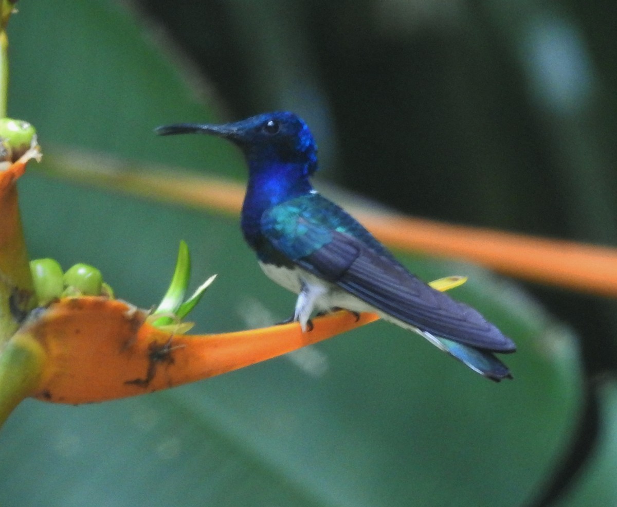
- Estimate which is larger: the hummingbird at (337, 247) or the green unripe fruit at (47, 280). Answer in a sentence.
- The hummingbird is the larger one.
- which one closer to camera, the hummingbird at (337, 247) or the green unripe fruit at (47, 280)? Answer in a sentence.
- The green unripe fruit is in front.
- Tell me if the hummingbird at (337, 247) would slide into a 0.07 m opening without touching the sides. True or false?
- true
